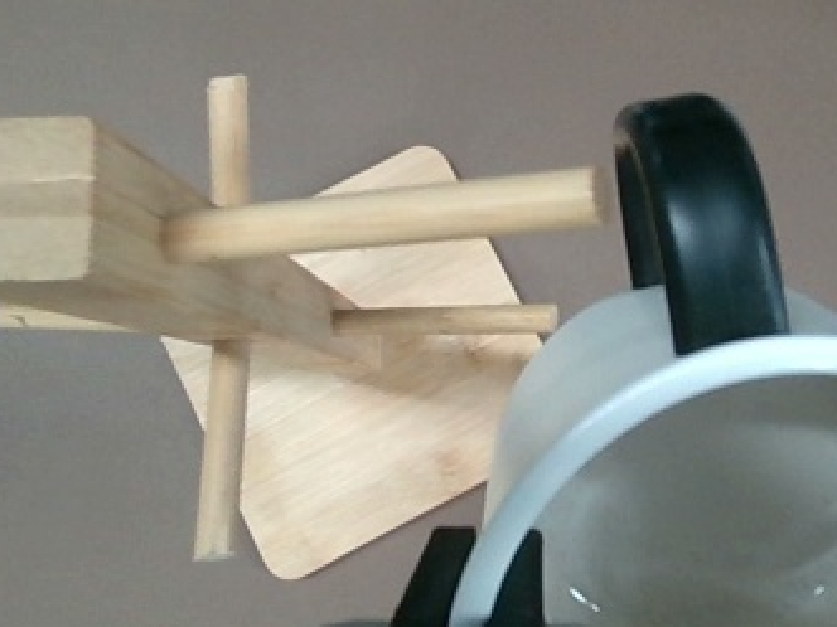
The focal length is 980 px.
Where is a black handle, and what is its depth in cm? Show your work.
Pixel: (697, 215)
Edge pixels: (675, 96), (718, 344)
Size in pixels = √((718 - 675)² + (344 - 96)²) = 252 px
Actual size ≈ 3.6 cm
Distance from the camera = focal length · actual size / size in pixels = 980 · 3.6 / 252 = 14.0 cm
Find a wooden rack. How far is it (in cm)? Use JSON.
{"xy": [104, 227], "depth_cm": 14.7}
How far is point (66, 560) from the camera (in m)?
0.455
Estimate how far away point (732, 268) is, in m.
0.127
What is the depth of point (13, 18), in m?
0.500
